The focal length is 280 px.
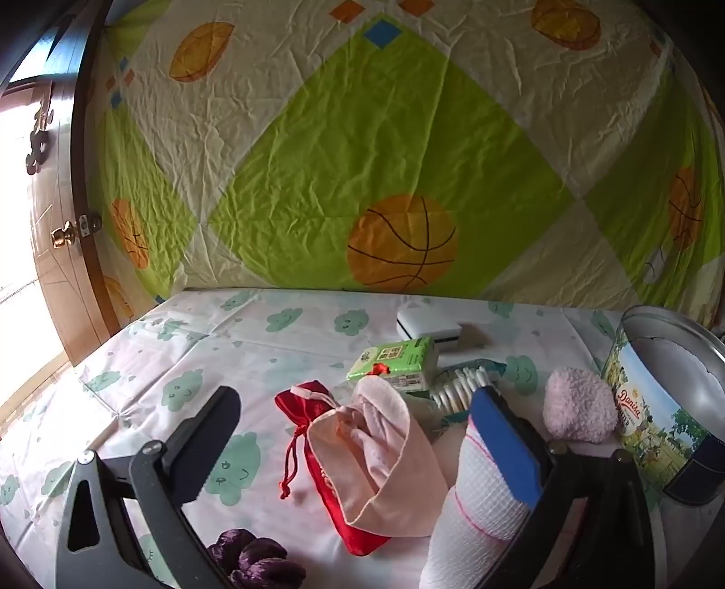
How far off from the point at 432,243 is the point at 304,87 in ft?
0.88

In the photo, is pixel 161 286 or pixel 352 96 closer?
pixel 352 96

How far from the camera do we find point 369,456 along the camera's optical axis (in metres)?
0.13

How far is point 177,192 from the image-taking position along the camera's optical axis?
14.71 inches

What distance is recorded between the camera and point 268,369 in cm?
27.6

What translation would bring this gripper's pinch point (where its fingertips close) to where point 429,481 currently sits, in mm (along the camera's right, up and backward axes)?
(36, -47, 20)

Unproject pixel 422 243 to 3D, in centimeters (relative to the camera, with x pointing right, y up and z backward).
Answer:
(8.7, 8.5, -34.4)

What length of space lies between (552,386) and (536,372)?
5.6 cm

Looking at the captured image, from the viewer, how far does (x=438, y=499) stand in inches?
4.17

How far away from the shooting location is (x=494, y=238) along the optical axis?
32.5cm

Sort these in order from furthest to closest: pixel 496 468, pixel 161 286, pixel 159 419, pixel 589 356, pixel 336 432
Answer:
pixel 161 286
pixel 589 356
pixel 159 419
pixel 336 432
pixel 496 468

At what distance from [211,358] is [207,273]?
0.732 ft

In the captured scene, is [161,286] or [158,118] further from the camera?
[161,286]

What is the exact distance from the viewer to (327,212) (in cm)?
34.7

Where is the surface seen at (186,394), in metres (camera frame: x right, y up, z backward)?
(-0.170, -0.086, -0.235)

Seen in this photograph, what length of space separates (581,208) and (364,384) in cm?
37.5

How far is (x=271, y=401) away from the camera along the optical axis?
0.768ft

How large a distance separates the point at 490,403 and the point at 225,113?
450 mm

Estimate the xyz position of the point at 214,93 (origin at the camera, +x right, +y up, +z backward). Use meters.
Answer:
(-0.212, 0.327, -0.282)

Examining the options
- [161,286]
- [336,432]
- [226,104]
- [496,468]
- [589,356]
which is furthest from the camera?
[161,286]

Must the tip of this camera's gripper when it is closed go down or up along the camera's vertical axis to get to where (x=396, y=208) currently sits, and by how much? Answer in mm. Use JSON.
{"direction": "up", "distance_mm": 160}

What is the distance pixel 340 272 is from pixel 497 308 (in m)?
0.23

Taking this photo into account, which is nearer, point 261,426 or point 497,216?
point 261,426

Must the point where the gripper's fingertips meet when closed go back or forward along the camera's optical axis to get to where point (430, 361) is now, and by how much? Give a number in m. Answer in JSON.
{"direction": "forward", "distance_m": 0.085}

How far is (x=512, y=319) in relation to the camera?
335mm

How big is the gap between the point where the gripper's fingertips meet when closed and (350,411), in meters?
0.03

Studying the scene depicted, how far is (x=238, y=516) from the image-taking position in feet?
0.43
